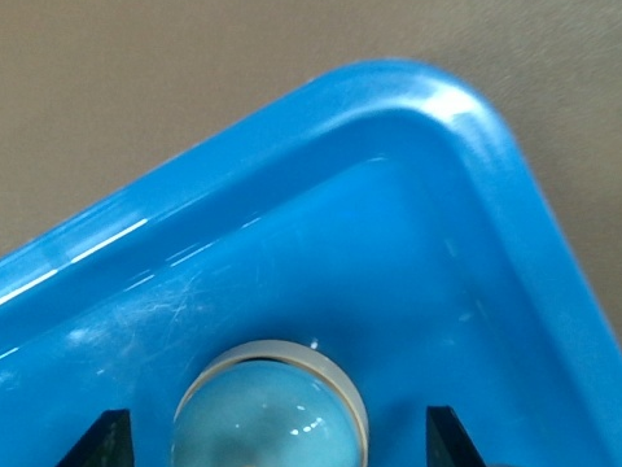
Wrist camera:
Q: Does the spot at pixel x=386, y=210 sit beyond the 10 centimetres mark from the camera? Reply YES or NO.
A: YES
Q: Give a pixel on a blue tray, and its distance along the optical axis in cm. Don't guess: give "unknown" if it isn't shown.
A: x=412, y=83, 13 centimetres
